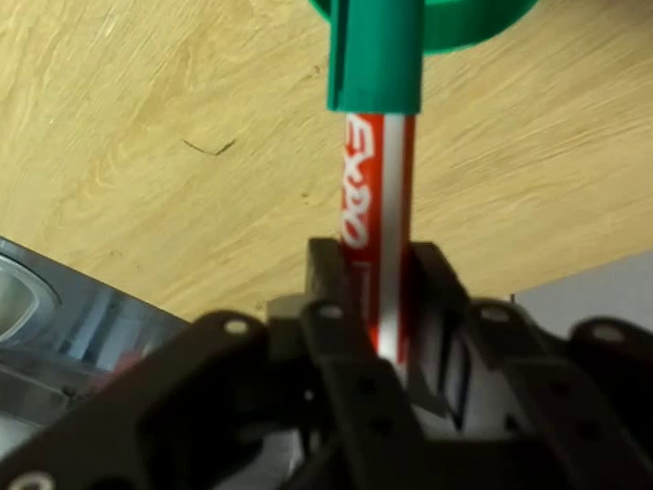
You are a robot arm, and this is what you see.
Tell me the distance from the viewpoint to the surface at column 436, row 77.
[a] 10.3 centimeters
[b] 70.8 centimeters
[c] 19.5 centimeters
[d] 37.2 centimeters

[d] 37.2 centimeters

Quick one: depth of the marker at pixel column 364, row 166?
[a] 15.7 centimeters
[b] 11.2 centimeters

[a] 15.7 centimeters

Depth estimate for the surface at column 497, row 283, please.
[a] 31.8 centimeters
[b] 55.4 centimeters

[b] 55.4 centimeters

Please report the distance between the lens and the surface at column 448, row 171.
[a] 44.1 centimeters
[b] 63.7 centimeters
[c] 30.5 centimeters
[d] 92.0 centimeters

[a] 44.1 centimeters

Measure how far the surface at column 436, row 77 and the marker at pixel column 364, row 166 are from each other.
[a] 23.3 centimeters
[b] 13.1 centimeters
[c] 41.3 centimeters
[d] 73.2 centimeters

[a] 23.3 centimeters

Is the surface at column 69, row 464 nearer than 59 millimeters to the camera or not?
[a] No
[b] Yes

[a] No

